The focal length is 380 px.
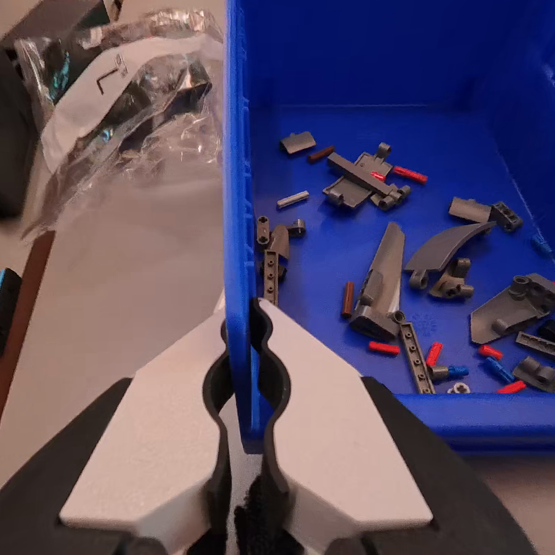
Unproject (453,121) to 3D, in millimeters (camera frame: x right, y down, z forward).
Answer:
(131, -113, 332)

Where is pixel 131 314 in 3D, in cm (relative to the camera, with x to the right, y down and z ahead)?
(-9.3, 2.5, 23.1)

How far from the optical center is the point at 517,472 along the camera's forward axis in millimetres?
177

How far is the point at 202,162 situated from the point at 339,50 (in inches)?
4.89

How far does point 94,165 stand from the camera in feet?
0.945

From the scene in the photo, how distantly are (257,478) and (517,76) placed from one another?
31.4 cm

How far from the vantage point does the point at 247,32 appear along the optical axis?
298mm

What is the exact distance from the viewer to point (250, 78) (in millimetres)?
318

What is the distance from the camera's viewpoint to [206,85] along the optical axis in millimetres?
300

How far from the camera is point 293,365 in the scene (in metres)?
0.097

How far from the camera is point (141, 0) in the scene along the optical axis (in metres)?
0.503

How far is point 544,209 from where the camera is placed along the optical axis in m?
0.264

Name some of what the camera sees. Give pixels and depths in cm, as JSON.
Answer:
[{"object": "blue bin", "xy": [385, 37], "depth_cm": 30.6}, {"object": "table", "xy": [109, 263], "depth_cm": 25.7}]
